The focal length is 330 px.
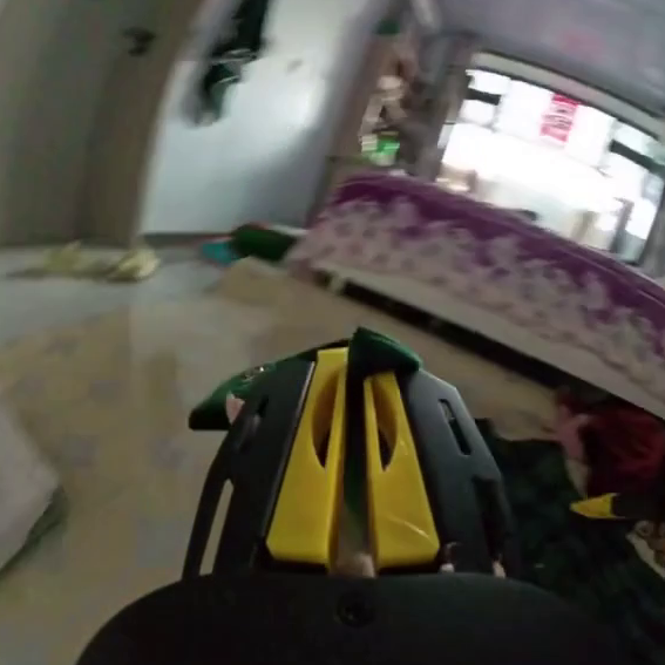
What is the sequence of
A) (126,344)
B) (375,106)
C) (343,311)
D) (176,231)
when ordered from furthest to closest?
(375,106)
(176,231)
(343,311)
(126,344)

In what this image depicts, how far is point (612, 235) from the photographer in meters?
3.387

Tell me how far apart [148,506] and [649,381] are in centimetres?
163.5

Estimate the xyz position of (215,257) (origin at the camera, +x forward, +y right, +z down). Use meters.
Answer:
(2.056, -0.766, -0.488)

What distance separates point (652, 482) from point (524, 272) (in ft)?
2.851

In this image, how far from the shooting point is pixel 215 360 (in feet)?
3.143

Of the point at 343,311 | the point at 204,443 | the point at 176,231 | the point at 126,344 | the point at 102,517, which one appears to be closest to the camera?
the point at 102,517

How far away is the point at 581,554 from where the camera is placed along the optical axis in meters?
0.524

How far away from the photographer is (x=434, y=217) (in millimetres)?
1208

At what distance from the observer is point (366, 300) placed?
145.0 centimetres

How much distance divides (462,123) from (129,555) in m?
5.406

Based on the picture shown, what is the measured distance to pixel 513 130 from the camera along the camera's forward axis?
3748 mm

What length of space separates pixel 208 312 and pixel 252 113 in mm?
1974

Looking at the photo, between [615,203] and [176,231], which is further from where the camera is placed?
[615,203]

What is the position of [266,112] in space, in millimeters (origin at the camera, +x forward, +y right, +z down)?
(2384, -583, -1825)

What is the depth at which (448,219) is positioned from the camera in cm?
118.6

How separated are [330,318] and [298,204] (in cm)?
235.5

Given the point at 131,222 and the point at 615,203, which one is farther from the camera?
the point at 615,203

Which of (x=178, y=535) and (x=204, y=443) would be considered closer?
(x=178, y=535)

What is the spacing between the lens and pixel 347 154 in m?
3.220

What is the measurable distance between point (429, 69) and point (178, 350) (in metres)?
5.026

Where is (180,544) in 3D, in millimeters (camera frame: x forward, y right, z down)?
(436, -257, 335)

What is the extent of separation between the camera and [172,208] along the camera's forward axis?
2113 millimetres
